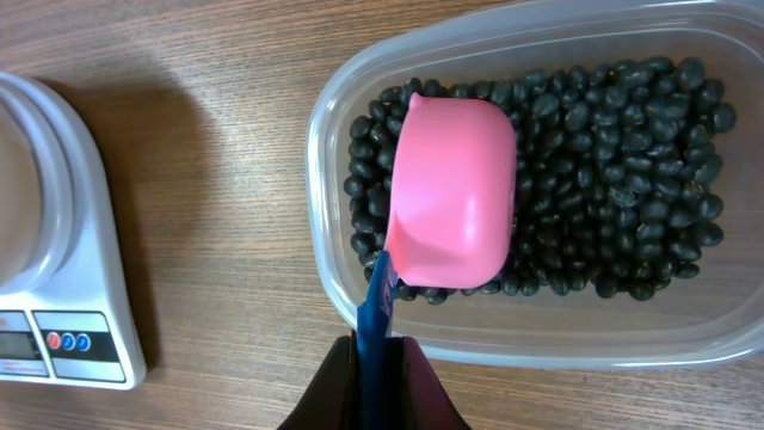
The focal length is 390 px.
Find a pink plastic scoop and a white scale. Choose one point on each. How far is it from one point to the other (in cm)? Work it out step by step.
Pink plastic scoop: at (451, 197), depth ≈ 13.1 cm
White scale: at (69, 345), depth ≈ 26.8 cm
Difference in the image plane ≈ 26.0 cm
Depth difference = 26.8 − 13.1 = 13.7 cm
Total distance = √(difference in the image plane² + depth difference²) = √(26.0² + 13.7²) = 29.4 cm
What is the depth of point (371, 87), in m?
0.144
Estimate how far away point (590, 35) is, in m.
0.123
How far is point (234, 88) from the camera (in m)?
0.229
